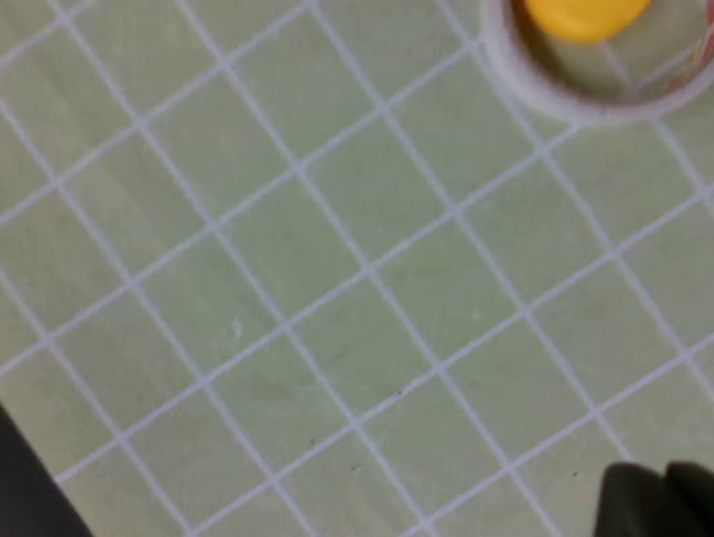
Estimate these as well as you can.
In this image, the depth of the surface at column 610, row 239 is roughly 31.9 cm.
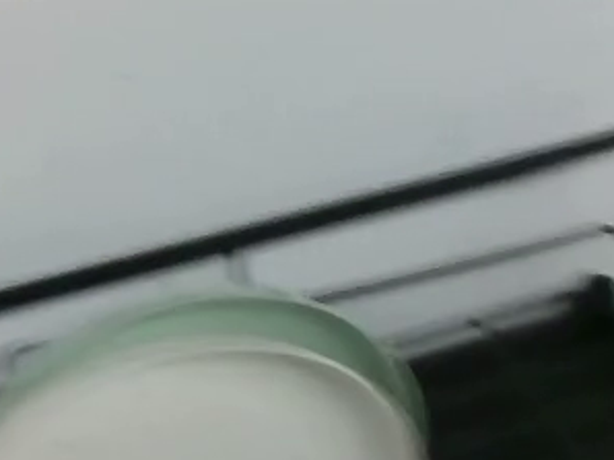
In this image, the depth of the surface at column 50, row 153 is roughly 50.9 cm.
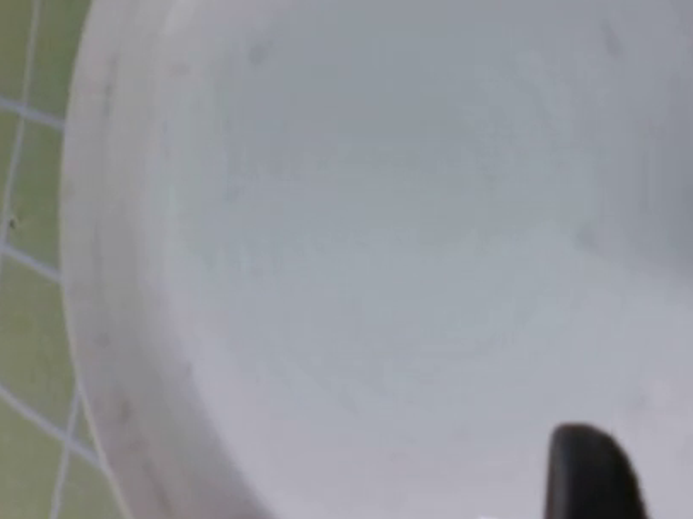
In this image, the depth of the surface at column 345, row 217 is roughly 20.8 cm.
